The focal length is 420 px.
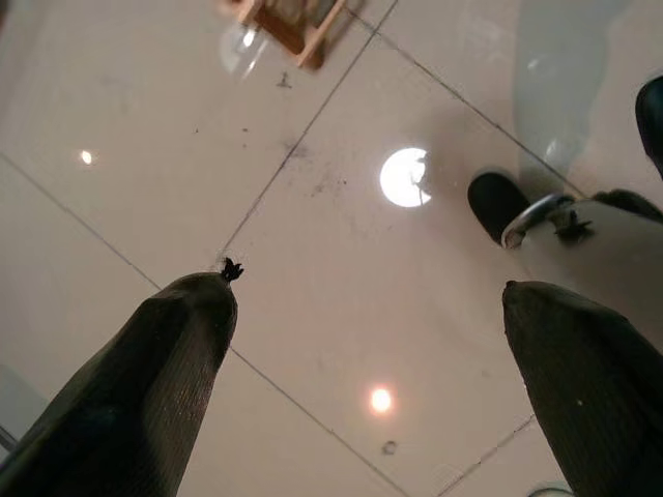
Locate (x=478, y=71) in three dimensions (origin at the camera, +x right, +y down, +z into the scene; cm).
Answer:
(21.0, -25.8, 61.1)

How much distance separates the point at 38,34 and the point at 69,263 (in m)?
0.46

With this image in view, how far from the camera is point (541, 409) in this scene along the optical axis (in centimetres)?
8.6

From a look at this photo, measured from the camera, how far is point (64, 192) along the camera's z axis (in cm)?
86.8

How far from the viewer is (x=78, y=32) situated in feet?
2.66

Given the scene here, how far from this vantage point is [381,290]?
2.311 ft

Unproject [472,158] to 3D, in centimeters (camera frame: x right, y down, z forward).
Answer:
(21.1, -13.6, 63.8)

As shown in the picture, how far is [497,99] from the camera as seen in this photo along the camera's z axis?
0.61m

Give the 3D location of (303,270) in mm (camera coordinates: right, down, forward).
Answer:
(-54, 39, 739)

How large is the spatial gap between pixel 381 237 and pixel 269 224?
7.78 inches

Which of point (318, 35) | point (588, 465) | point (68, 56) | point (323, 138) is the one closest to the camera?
point (588, 465)

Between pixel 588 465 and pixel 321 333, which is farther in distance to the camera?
pixel 321 333

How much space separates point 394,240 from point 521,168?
220 mm

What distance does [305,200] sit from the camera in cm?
71.4

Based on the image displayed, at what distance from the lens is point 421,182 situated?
2.160ft

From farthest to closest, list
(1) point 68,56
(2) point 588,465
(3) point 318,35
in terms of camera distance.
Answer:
(1) point 68,56 → (3) point 318,35 → (2) point 588,465

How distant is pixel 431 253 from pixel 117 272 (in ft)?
2.08

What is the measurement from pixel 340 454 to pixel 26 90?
3.159 ft

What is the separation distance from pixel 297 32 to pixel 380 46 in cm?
14.5

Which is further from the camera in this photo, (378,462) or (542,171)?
(378,462)

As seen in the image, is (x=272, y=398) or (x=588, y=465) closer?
(x=588, y=465)

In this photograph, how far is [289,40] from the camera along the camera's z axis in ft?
1.80

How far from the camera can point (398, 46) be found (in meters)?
0.63
